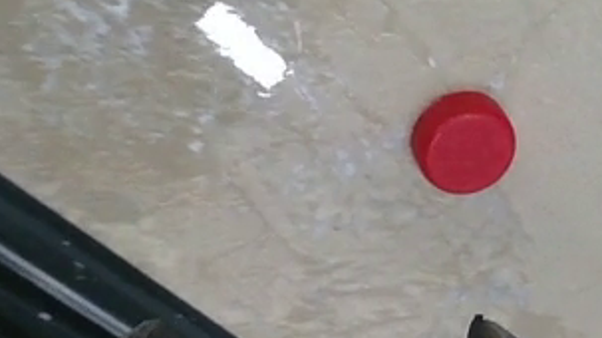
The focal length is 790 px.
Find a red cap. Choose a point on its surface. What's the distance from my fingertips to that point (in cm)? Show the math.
Where the fingertips would meet: pixel (318, 327), depth: about 14.9 cm
Red cap: pixel (461, 136), depth: about 24.1 cm
Forward = object depth - fingertip depth = 24.1 - 14.9 = 9.2 cm
Right of the fingertips: about 4.3 cm
Down from the fingertips: about -4.8 cm
Distance = sqrt(forward^2 + right^2 + down^2) = sqrt(9.2^2 + 4.3^2 + (-4.8)^2) = 11.2 cm
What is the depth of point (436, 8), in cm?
22.9
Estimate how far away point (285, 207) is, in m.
0.261
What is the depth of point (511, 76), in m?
0.244
